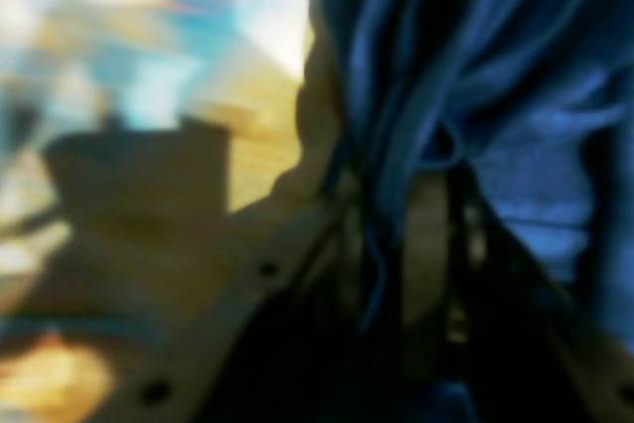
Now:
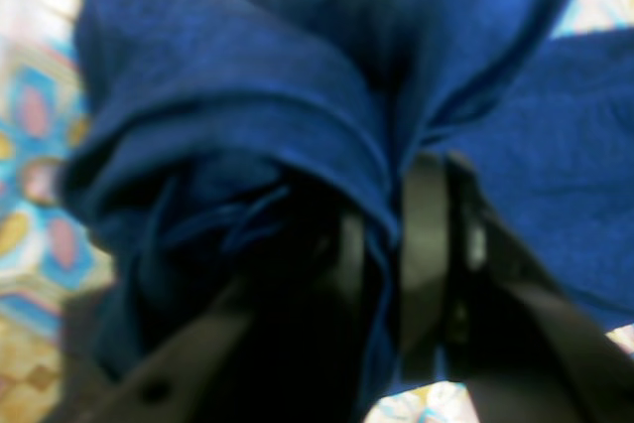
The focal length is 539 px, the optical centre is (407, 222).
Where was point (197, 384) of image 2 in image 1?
on the gripper
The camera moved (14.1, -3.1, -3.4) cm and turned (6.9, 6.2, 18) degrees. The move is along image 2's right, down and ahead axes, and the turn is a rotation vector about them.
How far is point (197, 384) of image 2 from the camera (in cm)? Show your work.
Match in image 1: it moves with the camera, so can't triangulate
Depth ≈ 6.5 cm
